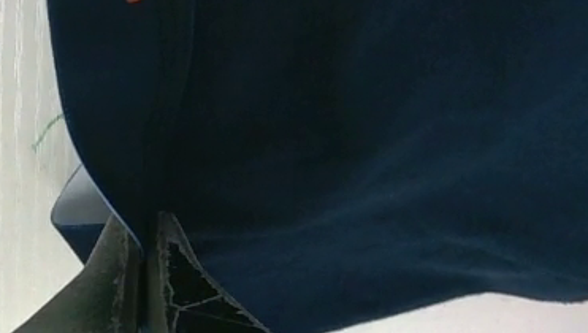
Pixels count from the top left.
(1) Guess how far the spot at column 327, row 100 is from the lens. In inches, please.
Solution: 6.7 in
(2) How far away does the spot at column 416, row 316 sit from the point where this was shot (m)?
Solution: 0.237 m
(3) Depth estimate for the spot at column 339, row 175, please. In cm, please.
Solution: 17.5 cm
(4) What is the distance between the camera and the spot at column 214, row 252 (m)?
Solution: 0.177 m
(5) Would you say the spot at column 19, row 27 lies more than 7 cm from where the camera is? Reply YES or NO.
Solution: YES
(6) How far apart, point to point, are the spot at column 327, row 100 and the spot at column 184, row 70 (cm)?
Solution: 3.6 cm
